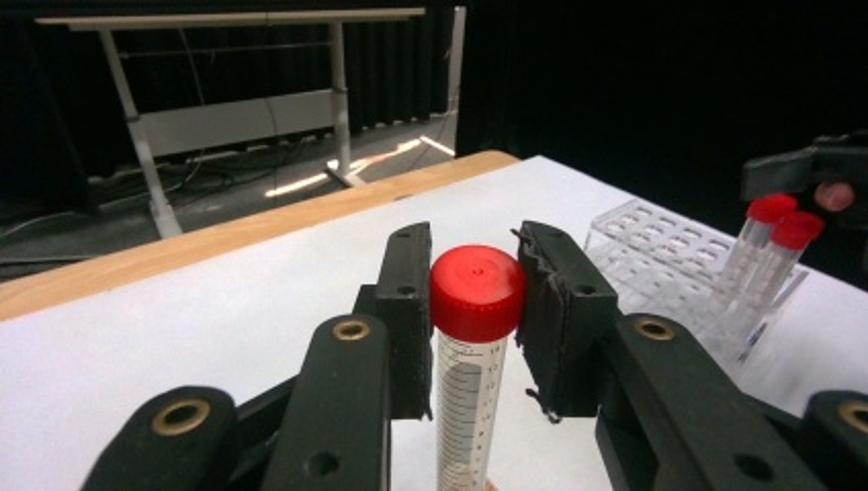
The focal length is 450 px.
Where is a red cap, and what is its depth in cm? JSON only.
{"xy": [478, 277], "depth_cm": 9.1}
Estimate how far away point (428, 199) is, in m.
0.580
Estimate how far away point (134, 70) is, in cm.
161.3
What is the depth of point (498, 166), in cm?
72.6
